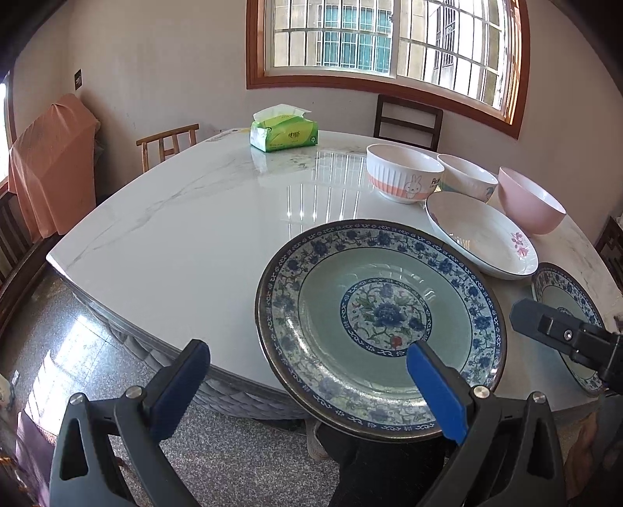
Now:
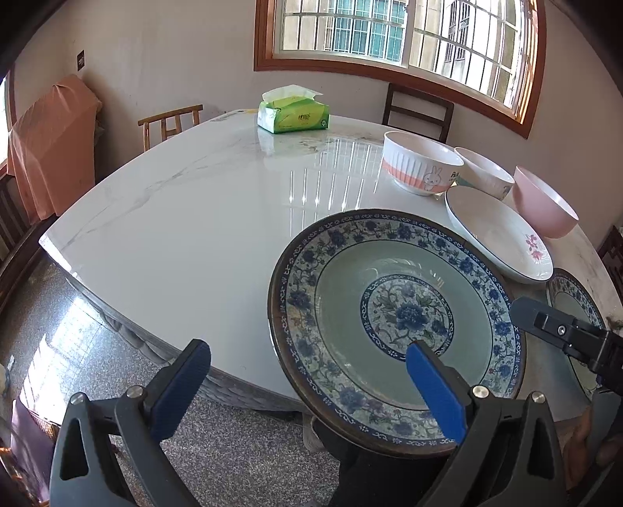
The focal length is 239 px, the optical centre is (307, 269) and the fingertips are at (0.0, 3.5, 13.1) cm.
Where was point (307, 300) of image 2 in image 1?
[291, 303]
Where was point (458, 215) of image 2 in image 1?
[438, 220]
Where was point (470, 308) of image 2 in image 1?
[449, 306]
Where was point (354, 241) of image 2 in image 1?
[336, 250]
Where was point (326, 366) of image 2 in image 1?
[307, 359]
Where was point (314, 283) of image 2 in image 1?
[298, 288]
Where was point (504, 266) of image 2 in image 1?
[484, 264]
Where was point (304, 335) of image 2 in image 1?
[287, 333]
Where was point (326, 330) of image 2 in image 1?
[308, 328]
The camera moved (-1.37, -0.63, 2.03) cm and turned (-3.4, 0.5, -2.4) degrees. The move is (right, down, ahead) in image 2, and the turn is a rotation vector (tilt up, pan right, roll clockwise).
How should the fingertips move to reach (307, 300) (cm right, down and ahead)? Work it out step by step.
Same point in image 1: (291, 303)
Lens distortion: small
Corrected for the turn = (291, 303) rotated by (3.4, -0.5, 2.4) degrees = (288, 288)
Disparity in x = 288 - 307 = -19 px
Pixels from centre = 288 - 307 = -19 px
Depth = (focal length × move right - pixels from centre × move ahead) / disparity = (239 × (-1.37) - (-19) × 2.03) / (-19) = (-327.43 - (-38.57)) / (-19) = -288.86 / (-19) = 15.2 cm
Right of the camera = (x - centre x) × depth / focal length = (307 - 307) × 15.2 / 239 = 0.0 cm
Down from the camera = (y - centre y) × depth / focal length = (300 - 269) × 15.2 / 239 = 2.0 cm
From the fingertips = (right, down, depth) - fingertips = (0.0, 2.0, 15.2) - (0.0, 3.5, 13.1) = (0.0, -1.5, 2.1) cm
Is that point where the fingertips would close? no
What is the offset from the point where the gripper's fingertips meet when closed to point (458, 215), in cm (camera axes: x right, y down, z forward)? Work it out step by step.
Same point in image 1: (438, 220)
Lens distortion: too large to triangulate
Estimated depth ≈ 25.2 cm
Right of the camera ≈ 19.0 cm
Down from the camera ≈ -6.7 cm
From the fingertips = (right, down, depth) - fingertips = (19.0, -6.7, 25.2) - (0.0, 3.5, 13.1) = (19.0, -10.2, 12.1) cm
Is that point where the fingertips would close? no
